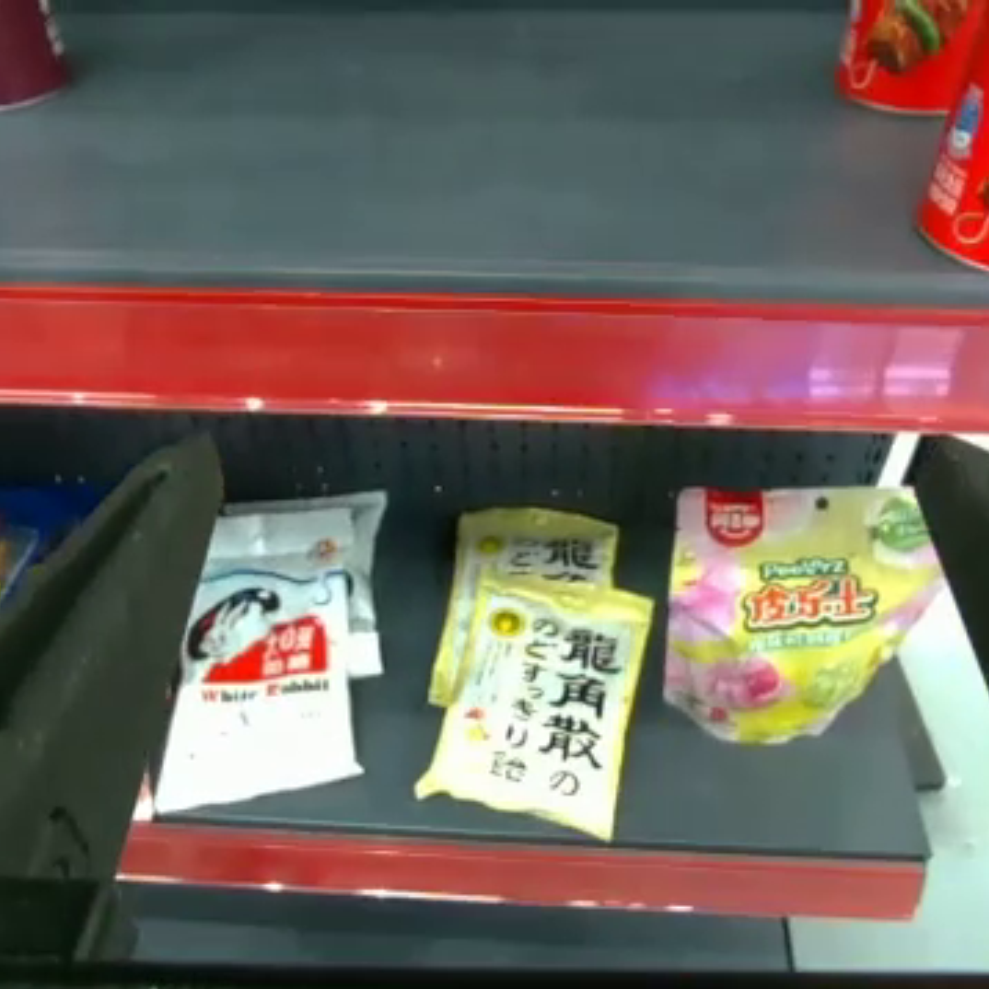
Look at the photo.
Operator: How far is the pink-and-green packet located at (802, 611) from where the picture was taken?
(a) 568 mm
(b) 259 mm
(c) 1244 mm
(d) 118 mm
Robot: a
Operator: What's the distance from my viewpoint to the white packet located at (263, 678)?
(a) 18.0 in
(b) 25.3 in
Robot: b
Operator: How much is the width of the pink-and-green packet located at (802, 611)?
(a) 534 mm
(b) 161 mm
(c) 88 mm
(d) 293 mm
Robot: b
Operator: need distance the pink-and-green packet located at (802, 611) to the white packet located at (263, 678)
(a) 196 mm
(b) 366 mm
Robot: b
